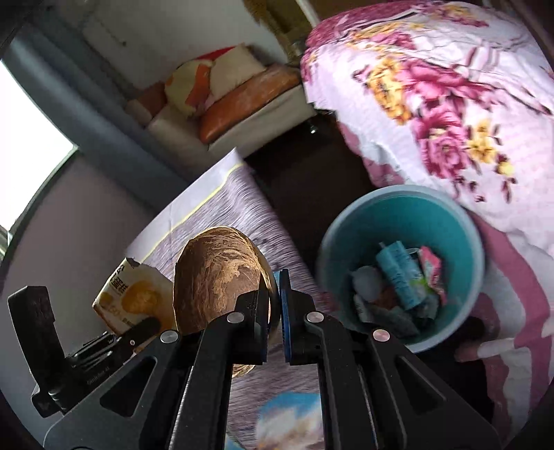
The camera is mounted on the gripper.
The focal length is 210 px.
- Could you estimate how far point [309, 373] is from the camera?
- Somewhere near 171 mm.
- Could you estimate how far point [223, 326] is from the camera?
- Somewhere near 74 mm.
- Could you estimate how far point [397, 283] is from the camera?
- Somewhere near 319 mm.
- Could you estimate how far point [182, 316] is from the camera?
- Somewhere near 144 mm.
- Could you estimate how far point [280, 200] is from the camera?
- Somewhere near 1094 mm.
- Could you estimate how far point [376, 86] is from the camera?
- Somewhere near 300 mm.
